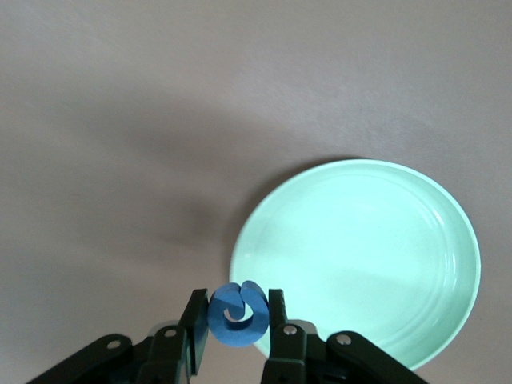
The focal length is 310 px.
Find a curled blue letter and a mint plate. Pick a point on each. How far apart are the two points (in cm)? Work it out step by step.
Curled blue letter: pixel (238, 314), depth: about 14.7 cm
Mint plate: pixel (360, 256), depth: about 26.5 cm
Difference in the image plane: about 9.8 cm
Depth difference = 26.5 - 14.7 = 11.8 cm
Straight-line distance = sqrt(difference in the image plane^2 + depth difference^2) = sqrt(9.8^2 + 11.8^2) = 15.3 cm
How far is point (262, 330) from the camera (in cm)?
14.6
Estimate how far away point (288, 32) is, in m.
0.236
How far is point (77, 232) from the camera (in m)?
0.276
